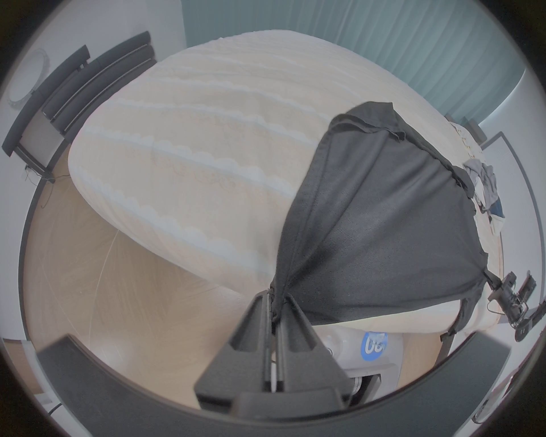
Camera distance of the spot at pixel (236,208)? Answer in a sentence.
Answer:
In camera coordinates, the spot at pixel (236,208) has a depth of 12.9 cm.
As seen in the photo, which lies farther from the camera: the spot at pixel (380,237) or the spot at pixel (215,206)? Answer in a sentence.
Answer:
Out of the spot at pixel (380,237) and the spot at pixel (215,206), the one further from the camera is the spot at pixel (380,237).
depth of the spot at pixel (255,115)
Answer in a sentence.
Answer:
As far as I can tell, the spot at pixel (255,115) is 16.7 cm from the camera.
